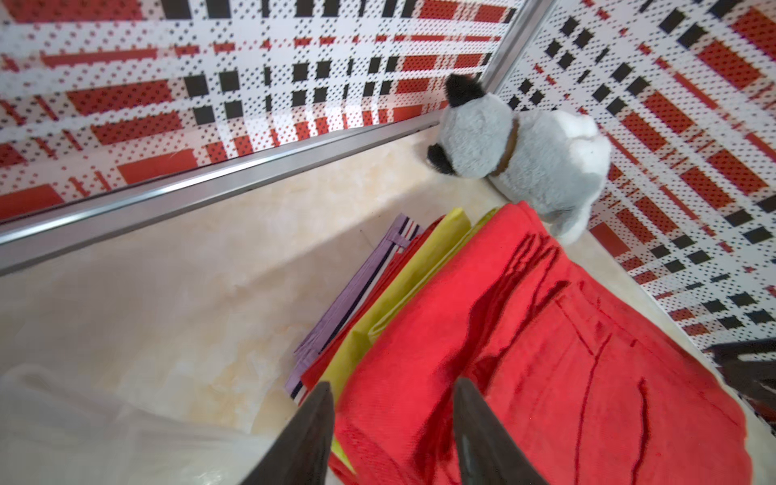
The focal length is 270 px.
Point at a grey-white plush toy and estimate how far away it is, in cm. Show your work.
Position in the image: (525, 155)
Opposite edges: (438, 135), (603, 189)
Size in the image = sqrt((603 - 438)^2 + (189 - 135)^2) = 174 px
True size: about 22.5 cm
Distance from the camera = focal length * true size / size in the image = 270 * 22.5 / 174 = 34.9 cm
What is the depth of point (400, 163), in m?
0.40
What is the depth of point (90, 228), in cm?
25.0
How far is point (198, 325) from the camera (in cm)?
23.0
